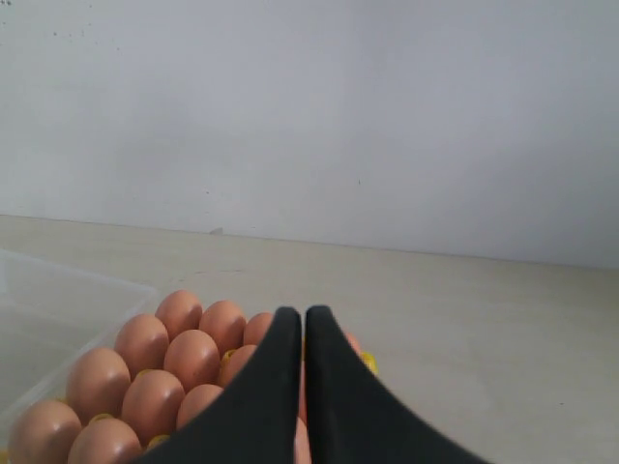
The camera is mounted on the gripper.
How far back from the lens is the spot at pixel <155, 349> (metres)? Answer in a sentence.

It's 0.382 meters away.

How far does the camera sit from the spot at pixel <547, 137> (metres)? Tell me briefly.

Maybe 0.626 meters.

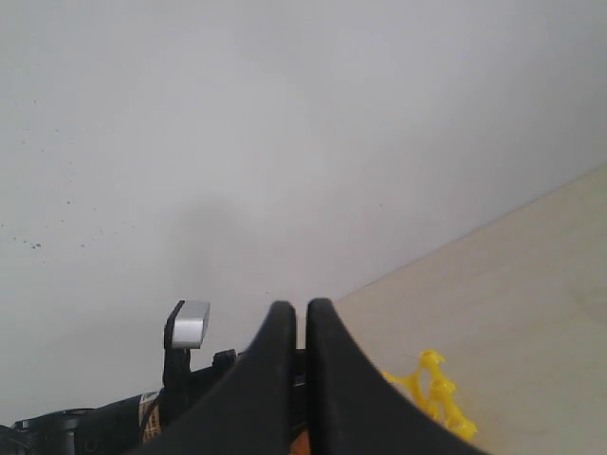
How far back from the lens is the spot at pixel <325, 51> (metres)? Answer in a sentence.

It's 0.603 meters away.

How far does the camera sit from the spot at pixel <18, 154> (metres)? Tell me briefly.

Maybe 0.696 meters.

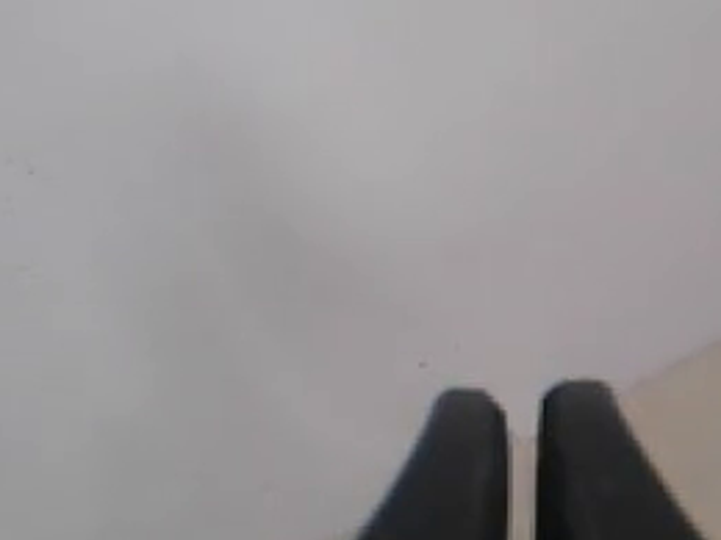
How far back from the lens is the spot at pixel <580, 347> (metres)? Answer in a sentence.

It's 0.731 meters away.

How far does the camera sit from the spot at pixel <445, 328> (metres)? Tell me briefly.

Maybe 0.742 meters.

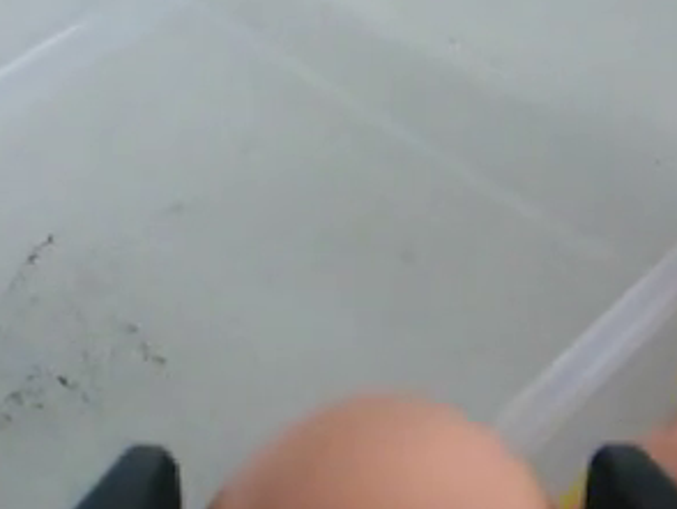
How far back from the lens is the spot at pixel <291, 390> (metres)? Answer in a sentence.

It's 0.270 meters away.

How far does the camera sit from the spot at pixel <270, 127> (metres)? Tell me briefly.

Maybe 0.337 meters.

